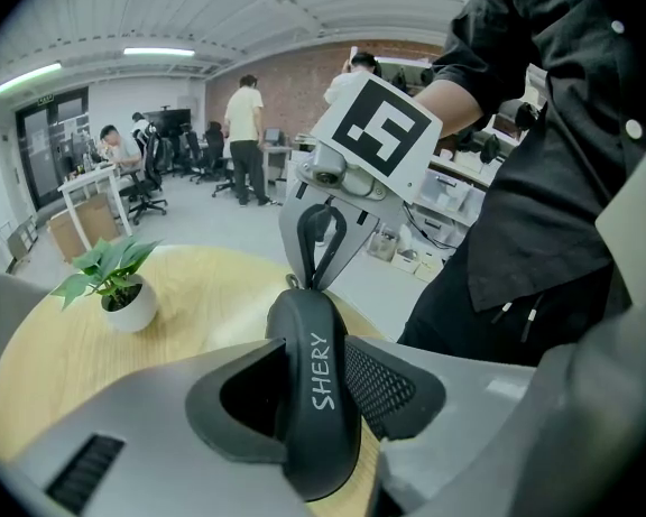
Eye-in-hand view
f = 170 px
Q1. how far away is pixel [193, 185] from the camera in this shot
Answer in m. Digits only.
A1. 2.610

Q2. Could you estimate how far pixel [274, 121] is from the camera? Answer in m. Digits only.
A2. 2.530

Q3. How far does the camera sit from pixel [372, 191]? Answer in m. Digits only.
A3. 0.141

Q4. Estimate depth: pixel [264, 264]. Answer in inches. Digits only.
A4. 9.8

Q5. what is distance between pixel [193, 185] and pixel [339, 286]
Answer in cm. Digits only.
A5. 334.9

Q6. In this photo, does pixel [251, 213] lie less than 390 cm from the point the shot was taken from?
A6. yes

